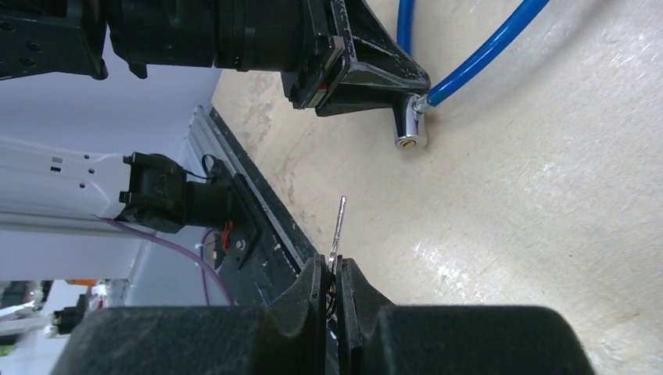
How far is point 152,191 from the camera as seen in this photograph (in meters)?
0.40

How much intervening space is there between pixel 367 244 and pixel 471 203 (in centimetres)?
10.3

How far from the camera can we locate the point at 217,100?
62.6 centimetres

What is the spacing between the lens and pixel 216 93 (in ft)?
2.09

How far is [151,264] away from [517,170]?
774 mm

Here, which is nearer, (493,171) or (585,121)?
(585,121)

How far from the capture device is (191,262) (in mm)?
586

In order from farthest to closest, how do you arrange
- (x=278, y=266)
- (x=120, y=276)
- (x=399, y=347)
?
(x=120, y=276), (x=278, y=266), (x=399, y=347)

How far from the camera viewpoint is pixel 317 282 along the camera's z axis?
0.10m

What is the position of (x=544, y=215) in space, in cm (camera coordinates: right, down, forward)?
(12.5, 1.4, 20.4)

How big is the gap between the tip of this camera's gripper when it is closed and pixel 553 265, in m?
0.14

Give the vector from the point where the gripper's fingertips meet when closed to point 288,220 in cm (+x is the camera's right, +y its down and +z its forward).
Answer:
(-5.7, 0.7, 25.4)

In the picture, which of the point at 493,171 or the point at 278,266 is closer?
the point at 493,171

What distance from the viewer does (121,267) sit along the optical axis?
0.98 metres

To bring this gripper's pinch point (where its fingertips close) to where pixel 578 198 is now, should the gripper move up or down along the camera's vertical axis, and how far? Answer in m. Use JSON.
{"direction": "up", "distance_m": 0.023}

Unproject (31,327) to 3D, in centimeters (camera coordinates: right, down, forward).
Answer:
(-120.6, 53.4, 132.3)

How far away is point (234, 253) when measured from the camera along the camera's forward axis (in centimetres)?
46.2

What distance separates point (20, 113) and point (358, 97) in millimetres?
613

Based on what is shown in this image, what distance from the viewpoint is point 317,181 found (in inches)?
14.63

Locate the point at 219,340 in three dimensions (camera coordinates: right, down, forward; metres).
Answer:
(-0.011, 0.014, 0.032)

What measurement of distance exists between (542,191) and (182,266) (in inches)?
23.25

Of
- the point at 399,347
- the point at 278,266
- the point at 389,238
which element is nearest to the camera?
the point at 399,347

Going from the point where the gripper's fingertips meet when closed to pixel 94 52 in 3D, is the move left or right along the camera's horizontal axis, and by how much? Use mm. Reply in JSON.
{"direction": "left", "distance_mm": 133}

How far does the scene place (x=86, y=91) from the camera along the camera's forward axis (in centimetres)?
58.3

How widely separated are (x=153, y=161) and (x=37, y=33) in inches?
10.15

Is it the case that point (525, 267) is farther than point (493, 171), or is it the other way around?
point (493, 171)

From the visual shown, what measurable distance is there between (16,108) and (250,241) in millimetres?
473
